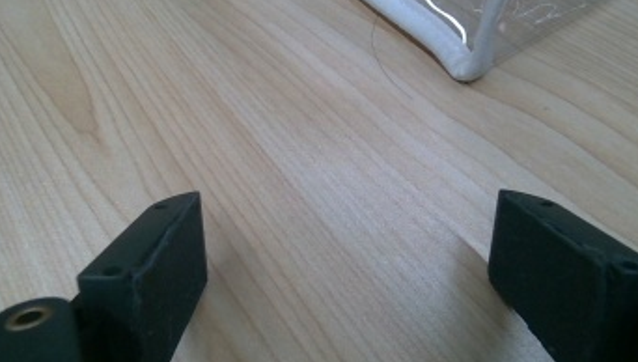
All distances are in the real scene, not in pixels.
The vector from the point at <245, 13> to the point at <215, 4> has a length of 1.3 centimeters.
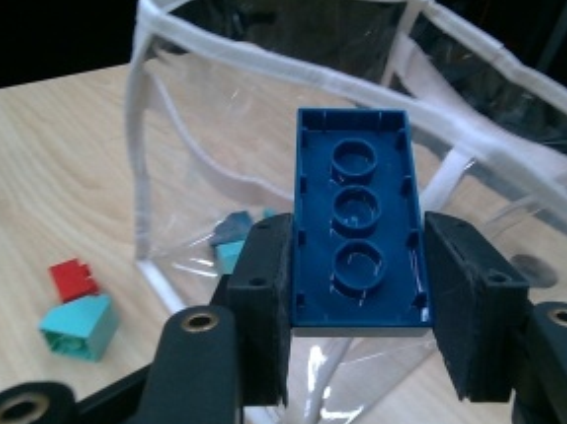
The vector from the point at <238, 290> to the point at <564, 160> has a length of 29.0 centimeters.
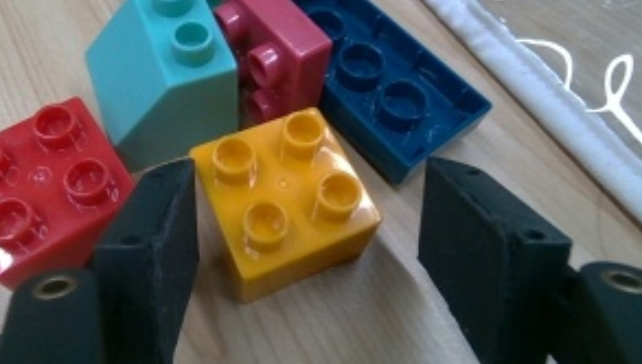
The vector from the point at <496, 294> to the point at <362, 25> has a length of 9.2 centimeters.
